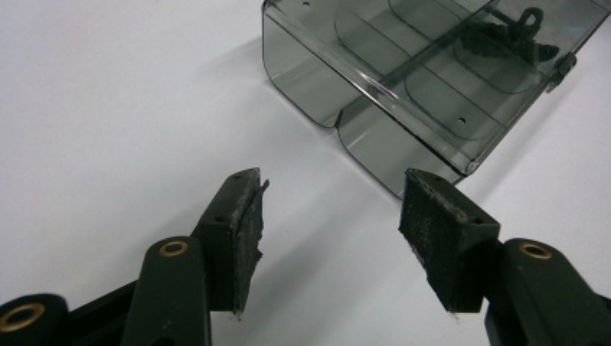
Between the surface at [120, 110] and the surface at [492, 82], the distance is 234 mm.
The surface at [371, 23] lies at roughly 226 mm from the camera.
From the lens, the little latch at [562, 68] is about 163 mm away.
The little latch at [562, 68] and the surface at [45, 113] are 271 mm apart.
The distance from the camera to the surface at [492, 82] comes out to 213 mm.
